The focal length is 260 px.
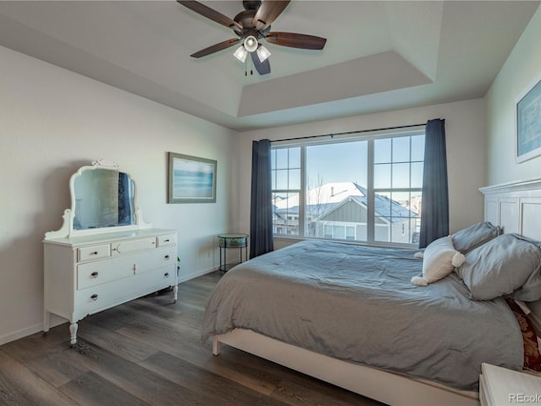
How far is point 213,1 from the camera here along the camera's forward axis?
7.38 ft

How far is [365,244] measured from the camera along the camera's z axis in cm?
399

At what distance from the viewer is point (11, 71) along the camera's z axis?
2.27 meters

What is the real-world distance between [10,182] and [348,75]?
11.9ft

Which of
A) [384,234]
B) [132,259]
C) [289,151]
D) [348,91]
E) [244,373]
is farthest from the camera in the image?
[289,151]

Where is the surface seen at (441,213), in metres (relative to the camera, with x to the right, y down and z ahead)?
(2.17, 0.13, 3.40)

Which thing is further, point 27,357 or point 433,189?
point 433,189

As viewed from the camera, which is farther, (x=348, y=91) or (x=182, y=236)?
(x=182, y=236)

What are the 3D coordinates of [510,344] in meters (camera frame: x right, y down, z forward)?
(1.15, 0.68, 1.29)

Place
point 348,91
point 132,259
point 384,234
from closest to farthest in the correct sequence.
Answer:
point 132,259
point 348,91
point 384,234

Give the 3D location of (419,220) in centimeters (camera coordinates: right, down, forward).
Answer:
(207, 25, 371)

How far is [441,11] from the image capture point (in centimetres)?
181

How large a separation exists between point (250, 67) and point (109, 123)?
186cm

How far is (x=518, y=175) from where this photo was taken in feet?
7.15

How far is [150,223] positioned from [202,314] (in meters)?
1.37

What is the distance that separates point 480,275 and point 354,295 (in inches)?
27.6

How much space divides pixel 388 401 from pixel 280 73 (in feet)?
11.5

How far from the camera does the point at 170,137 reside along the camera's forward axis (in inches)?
147

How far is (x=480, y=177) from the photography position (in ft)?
10.9

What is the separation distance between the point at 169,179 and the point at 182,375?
8.31 ft

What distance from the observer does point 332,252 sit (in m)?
2.88

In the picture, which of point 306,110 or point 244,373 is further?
point 306,110

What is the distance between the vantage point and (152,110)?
137 inches
